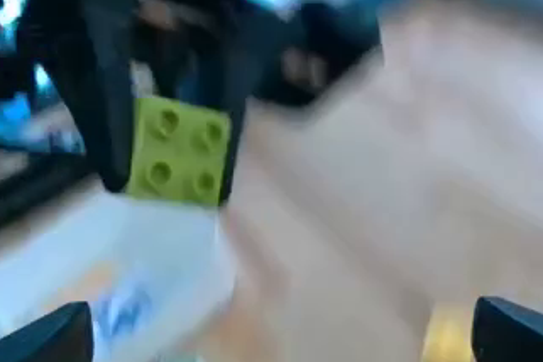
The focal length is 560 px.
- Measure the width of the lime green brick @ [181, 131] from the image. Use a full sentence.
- The estimated width of the lime green brick @ [181, 131] is 29 millimetres.
